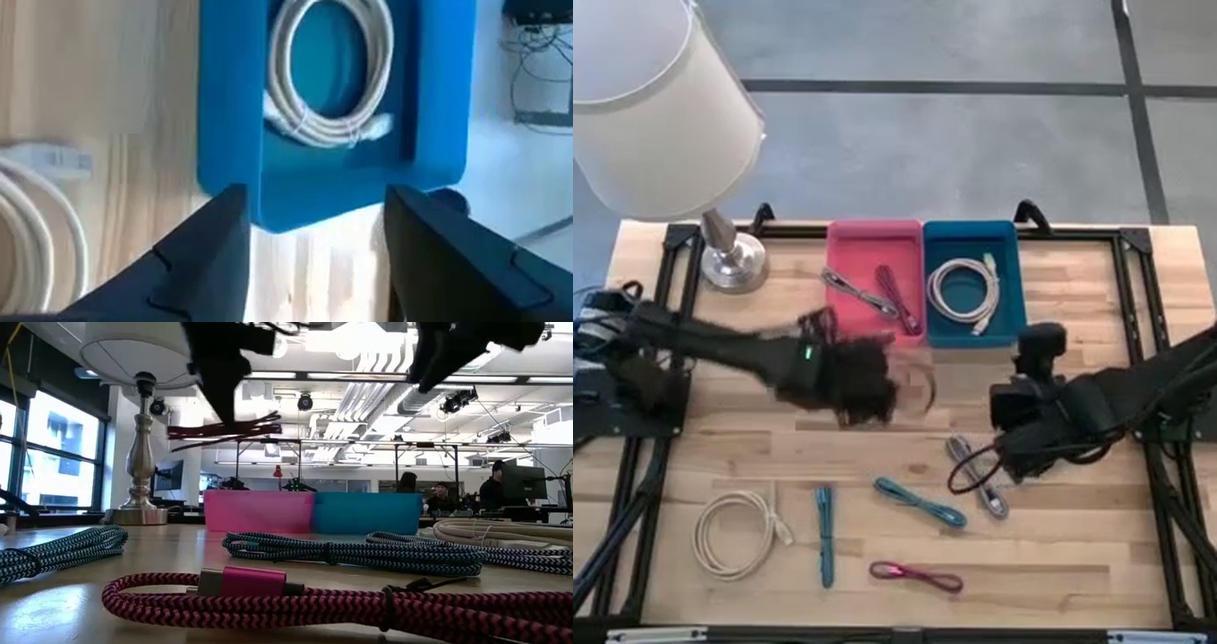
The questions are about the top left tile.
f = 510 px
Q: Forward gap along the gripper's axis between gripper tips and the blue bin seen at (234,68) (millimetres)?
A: 194 millimetres
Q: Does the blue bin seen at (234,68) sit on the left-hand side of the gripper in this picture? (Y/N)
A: Y
